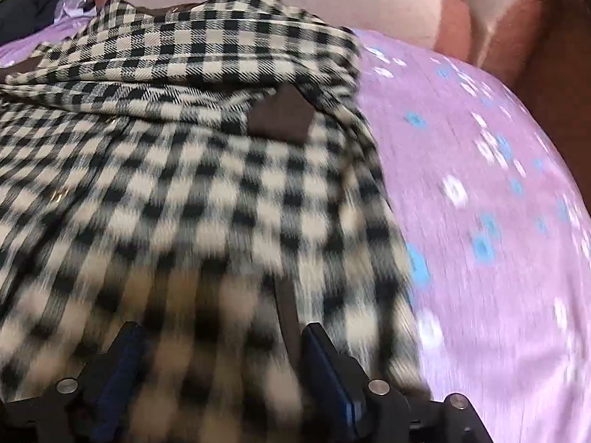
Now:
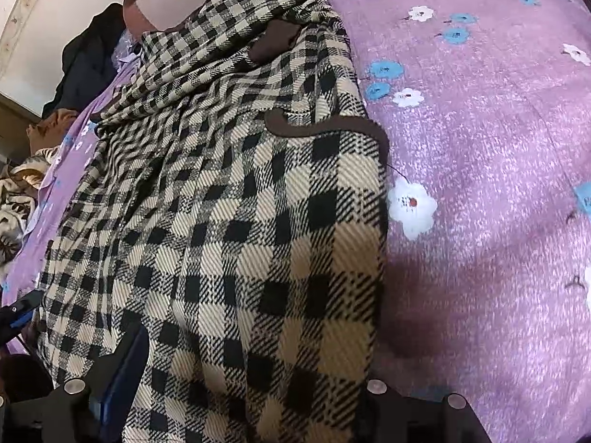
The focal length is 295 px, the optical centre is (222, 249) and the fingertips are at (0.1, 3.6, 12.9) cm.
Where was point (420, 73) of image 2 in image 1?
[444, 294]
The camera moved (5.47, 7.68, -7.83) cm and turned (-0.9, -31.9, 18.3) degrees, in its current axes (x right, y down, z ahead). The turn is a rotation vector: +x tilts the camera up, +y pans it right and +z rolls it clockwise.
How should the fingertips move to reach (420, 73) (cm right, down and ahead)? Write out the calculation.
Same point in image 1: (444, 294)
Lens distortion: too large to triangulate
Depth by eye ≈ 12.1 cm
Right of the camera ≈ 11.7 cm
Down from the camera ≈ -10.4 cm
Offset = (right, down, depth) - fingertips = (11.7, -10.4, 12.1) - (0.1, 3.6, 12.9) = (11.6, -14.0, -0.8) cm
Between the fingers? no
